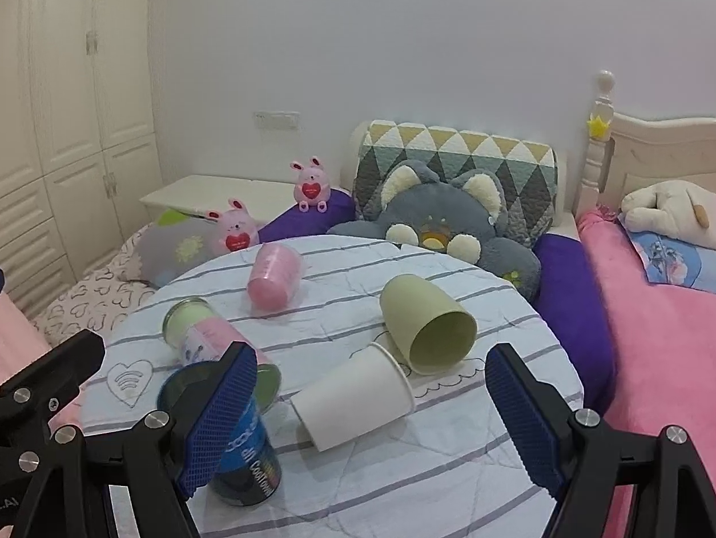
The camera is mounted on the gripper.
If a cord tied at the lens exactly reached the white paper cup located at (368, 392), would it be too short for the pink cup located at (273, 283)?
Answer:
yes
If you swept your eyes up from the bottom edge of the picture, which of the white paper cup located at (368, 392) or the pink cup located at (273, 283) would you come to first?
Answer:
the white paper cup
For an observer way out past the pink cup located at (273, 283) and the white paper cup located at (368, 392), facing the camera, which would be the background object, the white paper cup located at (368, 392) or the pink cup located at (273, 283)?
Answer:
the white paper cup
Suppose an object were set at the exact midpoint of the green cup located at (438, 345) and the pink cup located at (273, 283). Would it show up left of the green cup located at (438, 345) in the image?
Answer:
yes
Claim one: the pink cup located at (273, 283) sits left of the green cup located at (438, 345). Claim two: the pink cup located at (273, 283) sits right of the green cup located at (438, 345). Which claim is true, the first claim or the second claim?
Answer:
the first claim
